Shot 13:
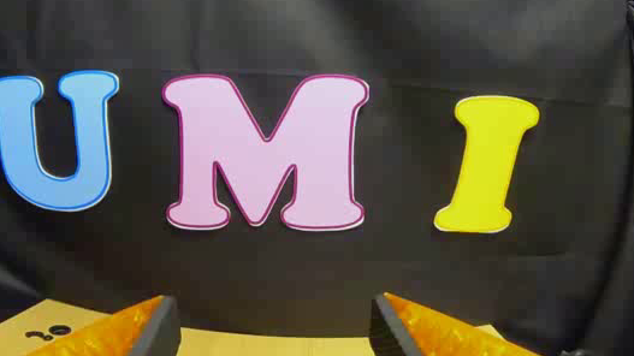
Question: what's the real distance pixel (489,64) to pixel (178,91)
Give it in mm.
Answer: 564

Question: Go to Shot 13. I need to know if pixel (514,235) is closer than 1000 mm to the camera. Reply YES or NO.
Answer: YES.

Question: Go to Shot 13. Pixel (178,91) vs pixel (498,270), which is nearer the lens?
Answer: pixel (178,91)

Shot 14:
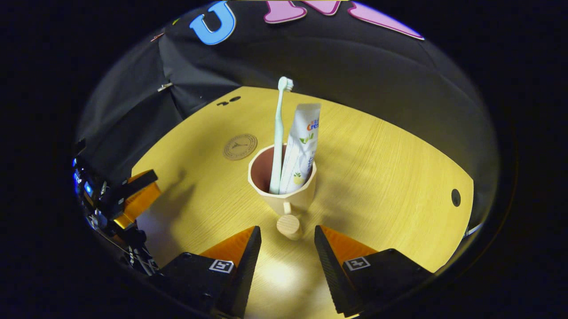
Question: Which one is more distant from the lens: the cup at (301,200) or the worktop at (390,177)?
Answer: worktop

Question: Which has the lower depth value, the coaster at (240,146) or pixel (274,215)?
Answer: pixel (274,215)

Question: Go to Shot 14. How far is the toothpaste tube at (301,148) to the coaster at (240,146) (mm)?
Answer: 239

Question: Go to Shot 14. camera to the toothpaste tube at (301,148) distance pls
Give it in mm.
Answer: 129

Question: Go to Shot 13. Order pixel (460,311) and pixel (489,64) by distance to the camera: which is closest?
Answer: pixel (489,64)

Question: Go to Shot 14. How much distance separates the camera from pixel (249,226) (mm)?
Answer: 203

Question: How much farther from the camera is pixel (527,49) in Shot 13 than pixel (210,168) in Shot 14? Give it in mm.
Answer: 315

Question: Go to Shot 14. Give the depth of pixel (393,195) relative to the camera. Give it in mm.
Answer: 186

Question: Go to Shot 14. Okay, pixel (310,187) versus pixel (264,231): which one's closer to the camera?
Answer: pixel (310,187)

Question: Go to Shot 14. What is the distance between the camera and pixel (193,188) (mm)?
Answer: 273

